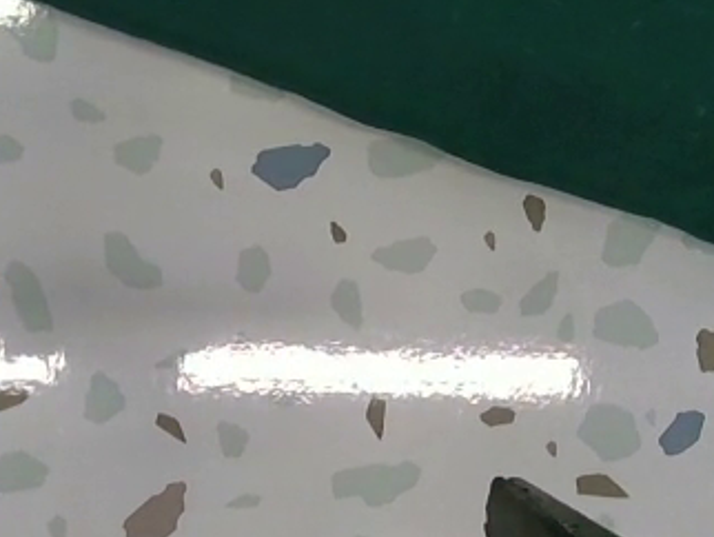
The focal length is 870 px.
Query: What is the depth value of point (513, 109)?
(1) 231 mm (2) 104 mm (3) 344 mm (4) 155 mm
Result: (1)
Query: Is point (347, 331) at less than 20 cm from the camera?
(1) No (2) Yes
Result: (1)
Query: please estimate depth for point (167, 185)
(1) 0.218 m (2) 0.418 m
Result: (1)
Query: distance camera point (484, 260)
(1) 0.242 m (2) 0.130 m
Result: (1)
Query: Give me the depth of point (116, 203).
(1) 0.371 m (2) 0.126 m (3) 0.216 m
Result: (3)
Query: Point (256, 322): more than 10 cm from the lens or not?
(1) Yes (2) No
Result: (1)
